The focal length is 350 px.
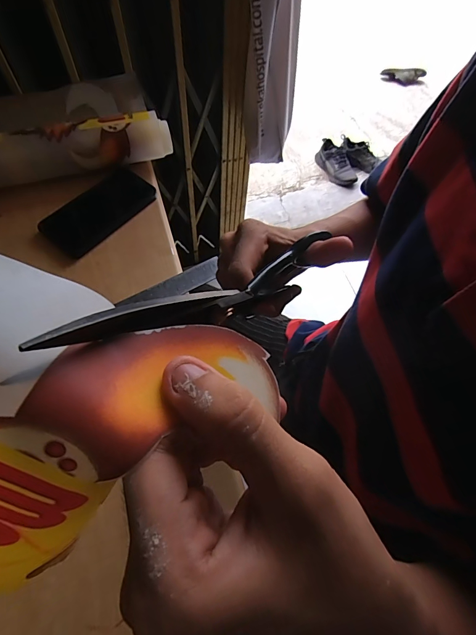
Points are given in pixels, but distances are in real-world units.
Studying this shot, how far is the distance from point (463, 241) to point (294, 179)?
1556 millimetres

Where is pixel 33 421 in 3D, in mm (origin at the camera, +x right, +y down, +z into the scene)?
(-53, 27, 89)

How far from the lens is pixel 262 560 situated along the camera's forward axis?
96 mm

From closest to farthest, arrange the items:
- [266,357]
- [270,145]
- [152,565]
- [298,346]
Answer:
[152,565] < [266,357] < [298,346] < [270,145]

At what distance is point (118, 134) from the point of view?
47.7cm

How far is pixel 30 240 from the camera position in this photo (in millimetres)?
461

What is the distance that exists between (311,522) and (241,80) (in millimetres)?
934

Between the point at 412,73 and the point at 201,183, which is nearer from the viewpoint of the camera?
the point at 201,183

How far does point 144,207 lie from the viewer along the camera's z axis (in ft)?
1.608

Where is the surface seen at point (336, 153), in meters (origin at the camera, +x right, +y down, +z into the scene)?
(0.456, -0.758, 1.601)

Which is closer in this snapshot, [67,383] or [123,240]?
[67,383]

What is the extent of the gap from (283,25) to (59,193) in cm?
50.0

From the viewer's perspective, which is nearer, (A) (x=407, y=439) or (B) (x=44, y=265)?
(A) (x=407, y=439)

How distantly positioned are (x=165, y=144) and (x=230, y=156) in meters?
0.502

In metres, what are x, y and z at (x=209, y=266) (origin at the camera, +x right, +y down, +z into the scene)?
(-0.037, -0.066, 0.450)

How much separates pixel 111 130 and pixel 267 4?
1.150ft

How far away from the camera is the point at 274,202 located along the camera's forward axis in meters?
1.522

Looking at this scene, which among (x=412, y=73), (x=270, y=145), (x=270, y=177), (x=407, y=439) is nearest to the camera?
(x=407, y=439)

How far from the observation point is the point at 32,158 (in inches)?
18.01

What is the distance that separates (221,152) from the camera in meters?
0.953

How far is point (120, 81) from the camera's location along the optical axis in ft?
1.833

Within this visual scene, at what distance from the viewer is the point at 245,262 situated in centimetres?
24.6

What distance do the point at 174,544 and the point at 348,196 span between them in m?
1.678
